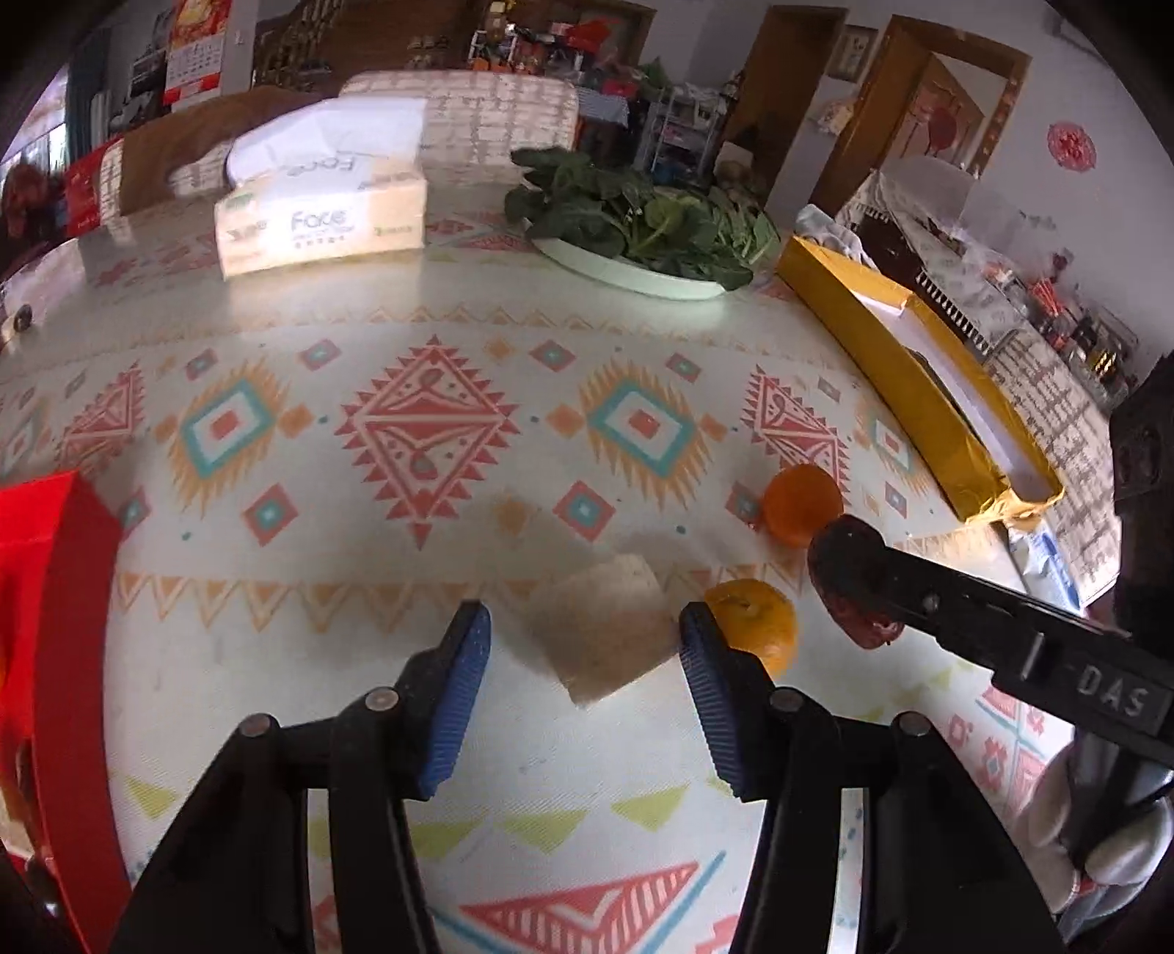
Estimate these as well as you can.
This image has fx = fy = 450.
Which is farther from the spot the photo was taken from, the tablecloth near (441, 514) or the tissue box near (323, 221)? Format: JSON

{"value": "tissue box"}

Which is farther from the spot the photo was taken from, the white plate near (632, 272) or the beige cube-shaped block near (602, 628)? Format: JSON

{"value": "white plate"}

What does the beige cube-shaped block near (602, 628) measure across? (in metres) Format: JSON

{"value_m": 0.033}

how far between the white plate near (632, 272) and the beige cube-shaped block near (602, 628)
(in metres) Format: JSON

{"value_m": 0.225}

